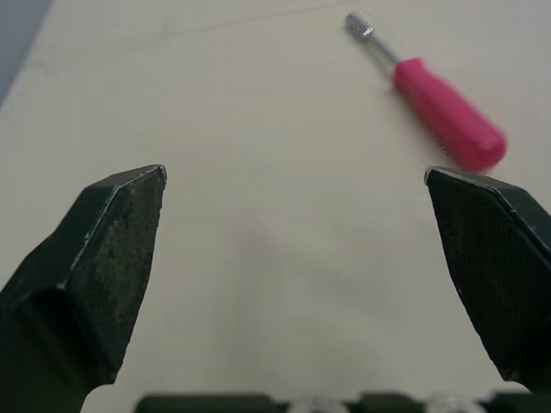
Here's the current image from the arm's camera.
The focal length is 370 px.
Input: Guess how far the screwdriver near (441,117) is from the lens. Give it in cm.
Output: 19.6
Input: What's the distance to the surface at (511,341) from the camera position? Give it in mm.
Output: 64
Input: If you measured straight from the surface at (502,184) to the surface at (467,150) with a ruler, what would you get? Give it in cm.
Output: 12.1
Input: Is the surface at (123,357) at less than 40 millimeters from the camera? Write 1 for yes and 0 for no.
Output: 0
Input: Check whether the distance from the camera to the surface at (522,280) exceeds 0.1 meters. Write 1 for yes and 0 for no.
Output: 0
